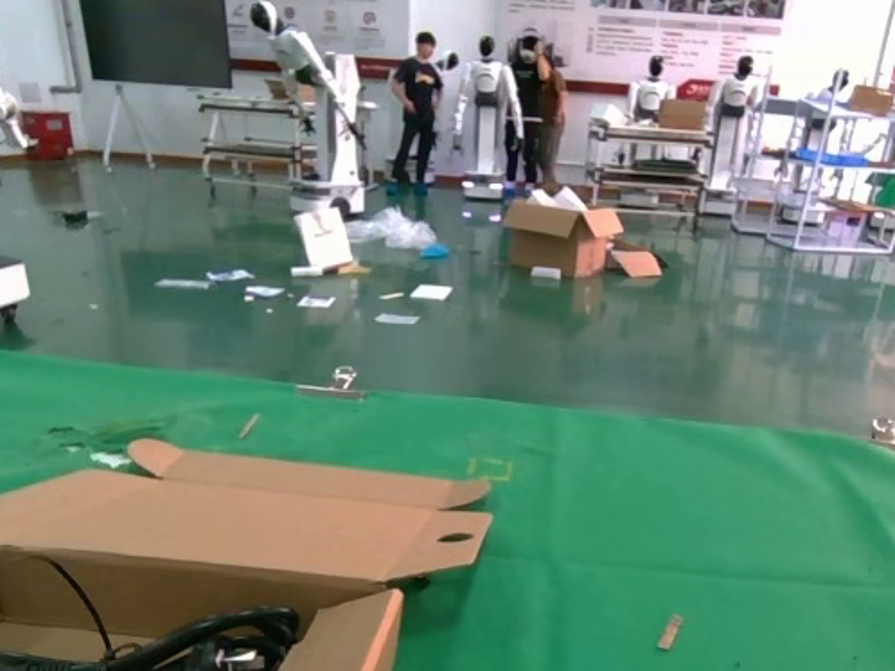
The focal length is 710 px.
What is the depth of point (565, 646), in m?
0.433
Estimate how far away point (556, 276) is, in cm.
409.1
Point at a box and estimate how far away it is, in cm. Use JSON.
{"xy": [552, 236], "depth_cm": 409.4}
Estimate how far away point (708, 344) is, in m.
3.269
